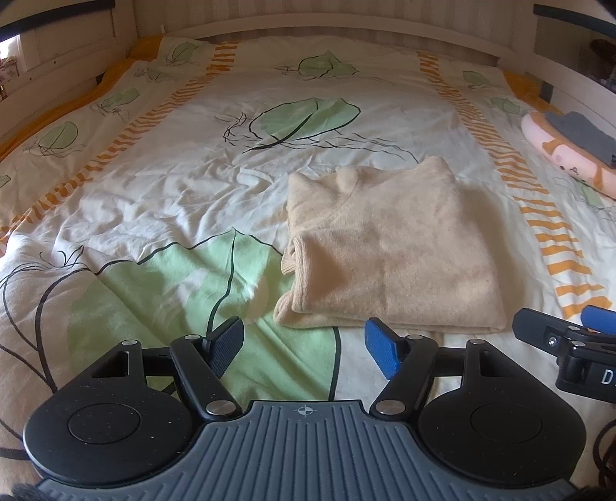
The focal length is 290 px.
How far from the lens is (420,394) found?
67mm

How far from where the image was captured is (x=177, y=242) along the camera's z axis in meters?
0.287

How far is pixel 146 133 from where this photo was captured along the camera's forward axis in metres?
0.553

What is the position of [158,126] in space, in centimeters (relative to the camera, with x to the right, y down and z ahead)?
(-35.4, -32.0, 57.8)

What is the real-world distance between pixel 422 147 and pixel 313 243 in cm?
33.8

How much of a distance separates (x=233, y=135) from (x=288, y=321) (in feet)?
1.388

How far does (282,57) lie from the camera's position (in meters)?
0.901

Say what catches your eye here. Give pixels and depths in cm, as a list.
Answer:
- cream sweater [392,246]: 22.6 cm
- white duvet [192,185]: 37.8 cm

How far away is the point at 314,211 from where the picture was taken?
0.269 meters

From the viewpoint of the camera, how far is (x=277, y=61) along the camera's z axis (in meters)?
0.903

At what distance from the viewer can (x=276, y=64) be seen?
0.905 m

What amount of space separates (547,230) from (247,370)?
1.332 ft

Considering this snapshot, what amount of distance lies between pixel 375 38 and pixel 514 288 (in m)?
1.234

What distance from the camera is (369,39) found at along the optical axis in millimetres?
963

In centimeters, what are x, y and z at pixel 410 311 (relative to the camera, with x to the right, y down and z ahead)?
(7.7, 3.8, 19.5)

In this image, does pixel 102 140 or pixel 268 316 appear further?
pixel 102 140

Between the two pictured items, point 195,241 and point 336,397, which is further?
point 195,241

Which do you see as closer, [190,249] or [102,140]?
[190,249]
